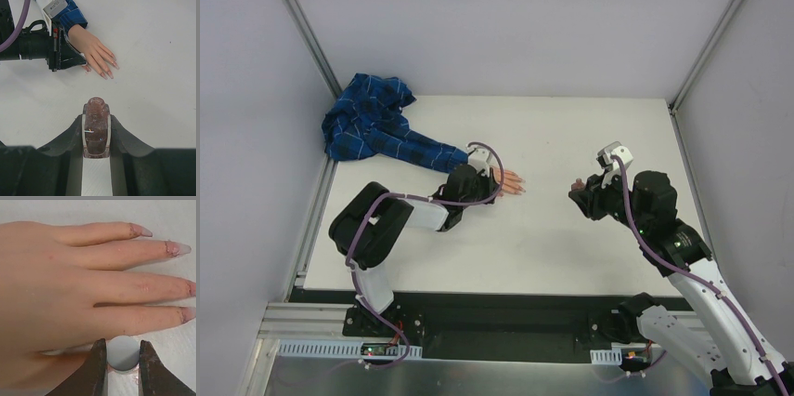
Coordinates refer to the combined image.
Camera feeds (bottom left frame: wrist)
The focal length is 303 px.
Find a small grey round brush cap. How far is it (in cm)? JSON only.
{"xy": [124, 353], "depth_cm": 12.9}
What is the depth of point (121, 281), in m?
0.17
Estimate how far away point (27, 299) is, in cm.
14.0
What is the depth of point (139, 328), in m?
0.17
